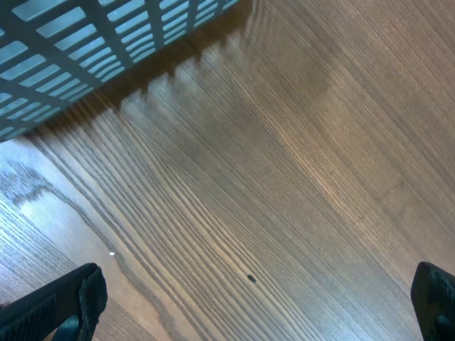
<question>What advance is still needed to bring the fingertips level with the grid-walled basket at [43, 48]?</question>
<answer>Approximately 122 millimeters</answer>
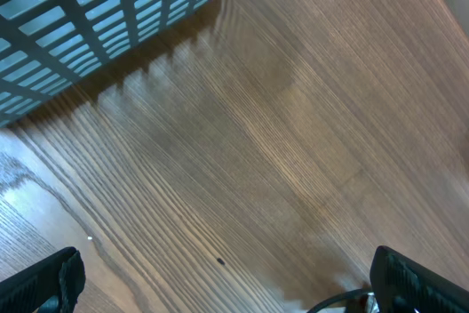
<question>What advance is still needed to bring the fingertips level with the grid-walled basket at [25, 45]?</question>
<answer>Approximately 122 millimeters</answer>
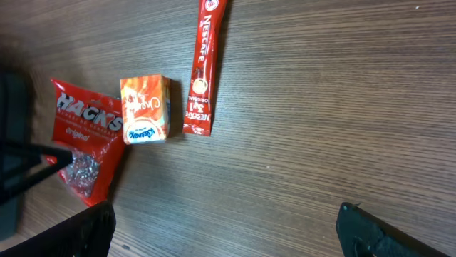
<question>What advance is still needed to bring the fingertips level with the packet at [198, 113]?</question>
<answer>Approximately 162 millimeters</answer>
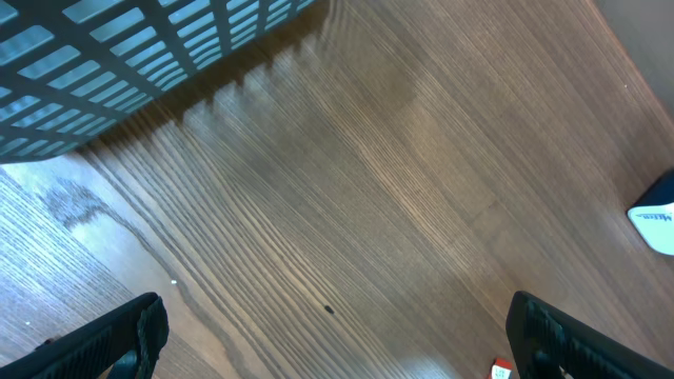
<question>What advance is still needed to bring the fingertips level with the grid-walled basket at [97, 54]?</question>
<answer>Approximately 122 millimeters</answer>
